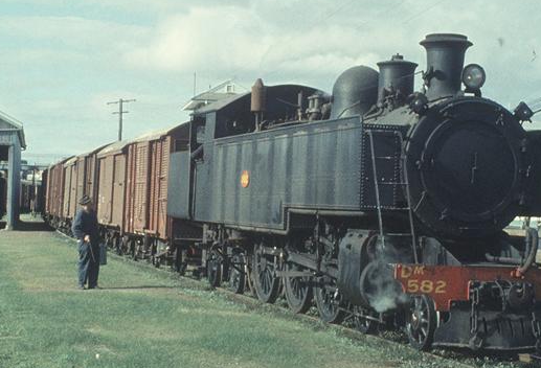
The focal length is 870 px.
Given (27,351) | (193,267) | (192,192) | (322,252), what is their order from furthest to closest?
(193,267)
(192,192)
(322,252)
(27,351)

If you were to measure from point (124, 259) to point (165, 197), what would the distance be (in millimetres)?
4848

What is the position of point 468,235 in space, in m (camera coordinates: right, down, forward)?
(2.22, 0.59, 9.93)

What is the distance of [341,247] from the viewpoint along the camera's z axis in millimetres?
10310

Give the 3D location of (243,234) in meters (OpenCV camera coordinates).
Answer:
(-0.44, 0.83, 14.21)

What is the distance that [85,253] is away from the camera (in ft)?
49.2

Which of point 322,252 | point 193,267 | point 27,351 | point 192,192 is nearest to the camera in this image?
point 27,351

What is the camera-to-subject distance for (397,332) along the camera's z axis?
1097cm

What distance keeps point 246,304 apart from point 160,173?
6.79 m

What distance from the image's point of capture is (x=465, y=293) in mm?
9051

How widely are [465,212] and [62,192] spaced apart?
1199 inches

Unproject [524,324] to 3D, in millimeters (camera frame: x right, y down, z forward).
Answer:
(2626, 1456, 9102)

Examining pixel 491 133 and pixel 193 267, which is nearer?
pixel 491 133

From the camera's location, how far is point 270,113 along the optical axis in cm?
1463

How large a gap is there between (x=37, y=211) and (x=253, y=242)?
53.9m

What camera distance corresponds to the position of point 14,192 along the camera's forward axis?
39.8 m

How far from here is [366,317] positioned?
10529 mm

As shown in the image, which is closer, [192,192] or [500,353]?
[500,353]

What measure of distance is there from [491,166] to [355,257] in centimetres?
183

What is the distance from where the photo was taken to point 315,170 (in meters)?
11.0

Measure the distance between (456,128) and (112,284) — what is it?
8246 mm

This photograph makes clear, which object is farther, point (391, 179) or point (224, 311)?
point (224, 311)

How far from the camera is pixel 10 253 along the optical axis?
77.6ft
